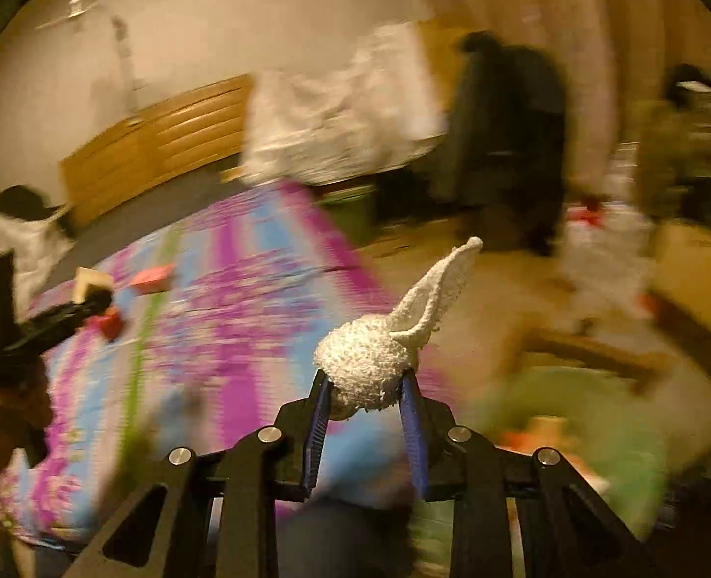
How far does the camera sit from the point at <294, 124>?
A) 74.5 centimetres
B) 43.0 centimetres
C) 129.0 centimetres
C
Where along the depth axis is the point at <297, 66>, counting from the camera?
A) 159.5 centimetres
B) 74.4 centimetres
A
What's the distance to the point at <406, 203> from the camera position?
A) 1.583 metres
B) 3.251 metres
A
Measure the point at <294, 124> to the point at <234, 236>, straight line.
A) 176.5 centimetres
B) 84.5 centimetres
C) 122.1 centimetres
B
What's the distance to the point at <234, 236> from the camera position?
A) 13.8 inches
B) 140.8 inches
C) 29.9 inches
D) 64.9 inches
C
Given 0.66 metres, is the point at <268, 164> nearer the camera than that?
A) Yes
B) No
B
